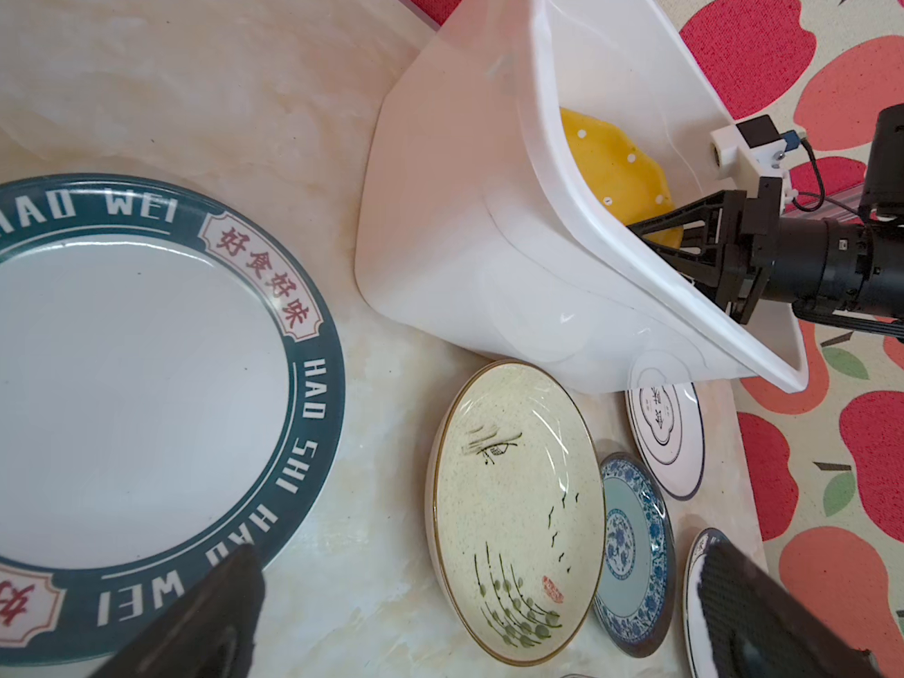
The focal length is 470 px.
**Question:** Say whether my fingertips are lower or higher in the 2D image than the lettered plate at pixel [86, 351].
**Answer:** The fingertips are lower in the 2D image.

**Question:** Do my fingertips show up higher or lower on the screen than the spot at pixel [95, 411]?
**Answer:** The fingertips are lower in the image.

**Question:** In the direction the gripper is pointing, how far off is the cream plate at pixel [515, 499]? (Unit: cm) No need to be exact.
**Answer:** About 18cm.

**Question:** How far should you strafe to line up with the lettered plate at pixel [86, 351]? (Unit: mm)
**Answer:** Around 168mm to the left.

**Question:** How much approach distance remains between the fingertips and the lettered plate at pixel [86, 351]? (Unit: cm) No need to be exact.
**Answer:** 10cm from the fingertips.

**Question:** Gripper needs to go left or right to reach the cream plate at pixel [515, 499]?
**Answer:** The answer is right.

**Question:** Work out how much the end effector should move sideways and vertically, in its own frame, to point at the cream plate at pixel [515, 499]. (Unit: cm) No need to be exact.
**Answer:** Go 2cm to the right and 19cm down.

